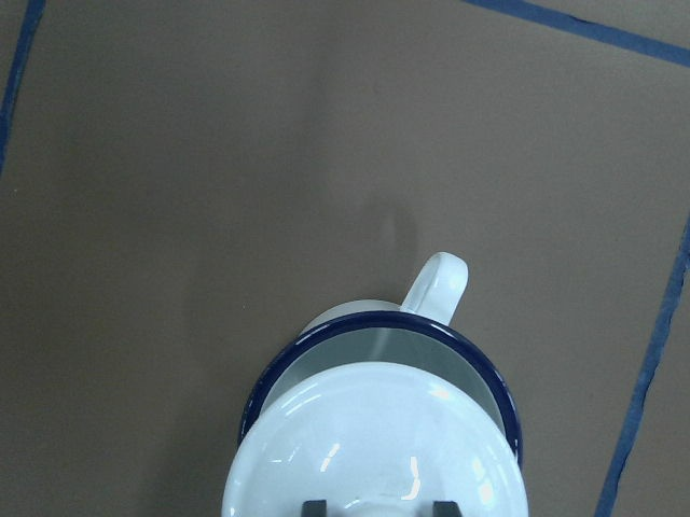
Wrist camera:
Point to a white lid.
(x=377, y=436)

